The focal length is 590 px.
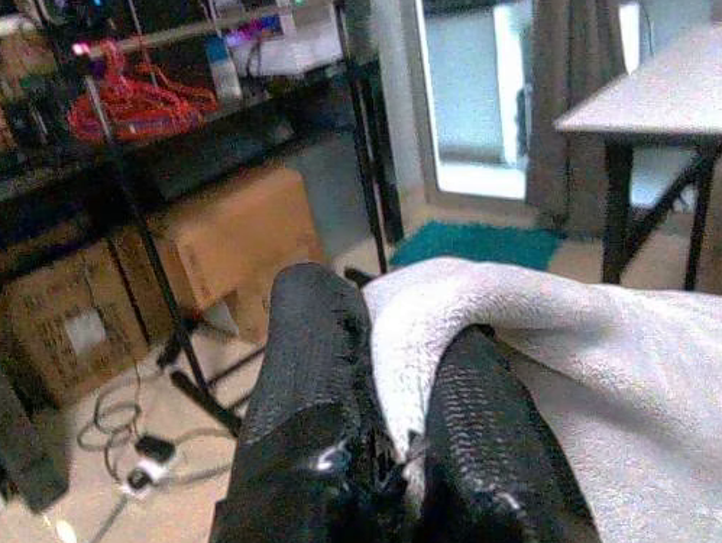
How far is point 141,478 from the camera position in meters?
1.161

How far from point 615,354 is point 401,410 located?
4.7 centimetres

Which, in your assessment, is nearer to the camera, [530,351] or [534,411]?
[534,411]

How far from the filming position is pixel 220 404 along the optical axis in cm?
133.1

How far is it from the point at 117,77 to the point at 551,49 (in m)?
1.007

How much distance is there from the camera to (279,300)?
0.081 meters

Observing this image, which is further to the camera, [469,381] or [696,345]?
[696,345]

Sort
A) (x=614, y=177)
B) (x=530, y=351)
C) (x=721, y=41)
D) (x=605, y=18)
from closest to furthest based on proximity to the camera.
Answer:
(x=530, y=351)
(x=614, y=177)
(x=721, y=41)
(x=605, y=18)

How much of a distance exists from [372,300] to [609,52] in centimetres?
149.7

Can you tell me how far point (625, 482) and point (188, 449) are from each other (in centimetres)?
129.2

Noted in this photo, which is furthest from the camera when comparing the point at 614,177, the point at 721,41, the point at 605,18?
the point at 605,18

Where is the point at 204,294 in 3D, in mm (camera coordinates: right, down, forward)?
(-373, 56, 1393)

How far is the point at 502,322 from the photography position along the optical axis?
8.0cm

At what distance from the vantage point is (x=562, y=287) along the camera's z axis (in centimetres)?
8.9

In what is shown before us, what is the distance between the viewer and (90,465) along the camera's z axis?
1.287m

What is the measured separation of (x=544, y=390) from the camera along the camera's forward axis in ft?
0.317

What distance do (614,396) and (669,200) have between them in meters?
0.867

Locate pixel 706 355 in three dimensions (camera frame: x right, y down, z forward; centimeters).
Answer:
(6.2, 1.5, 10.8)

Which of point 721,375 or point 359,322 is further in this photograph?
point 721,375

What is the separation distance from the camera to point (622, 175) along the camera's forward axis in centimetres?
75.6

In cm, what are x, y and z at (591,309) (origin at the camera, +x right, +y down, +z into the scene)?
(3.5, 0.6, 9.1)

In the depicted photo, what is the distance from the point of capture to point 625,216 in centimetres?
78.3

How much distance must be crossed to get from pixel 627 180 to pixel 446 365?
777 mm
